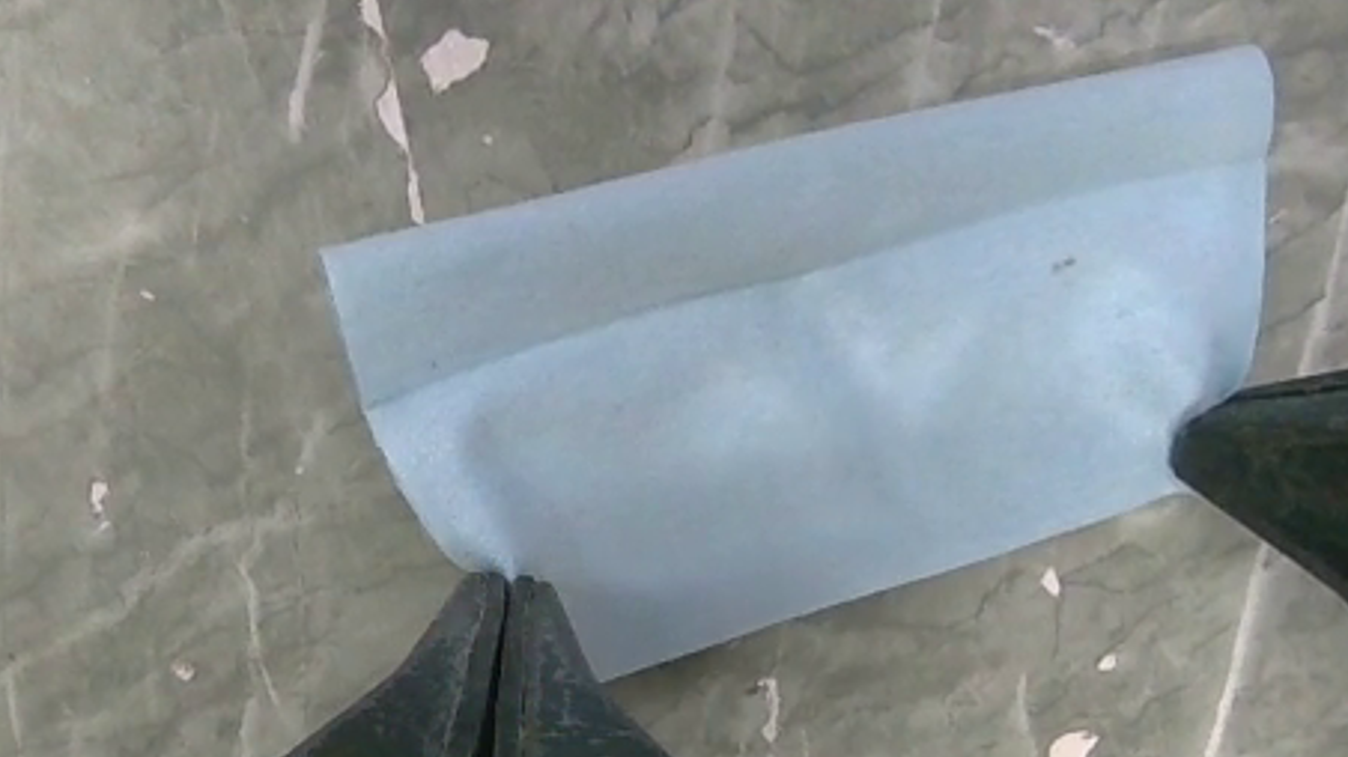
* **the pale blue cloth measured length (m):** 0.133
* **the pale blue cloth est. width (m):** 0.067
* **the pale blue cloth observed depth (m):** 0.162
